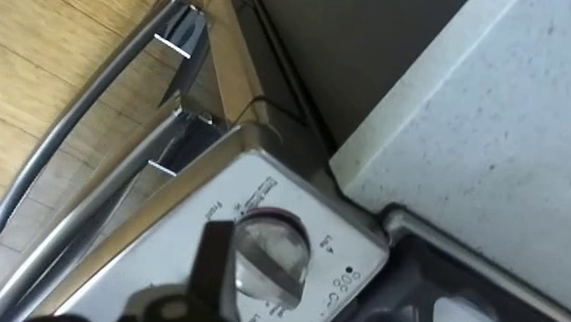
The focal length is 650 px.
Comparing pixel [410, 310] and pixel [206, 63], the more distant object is pixel [206, 63].
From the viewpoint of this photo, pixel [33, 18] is 1.22 m away.
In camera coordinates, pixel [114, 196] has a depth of 0.52 m.
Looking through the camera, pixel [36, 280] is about 0.56 m away.
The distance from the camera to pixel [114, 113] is 1.19 m.
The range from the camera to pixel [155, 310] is 0.11 m.
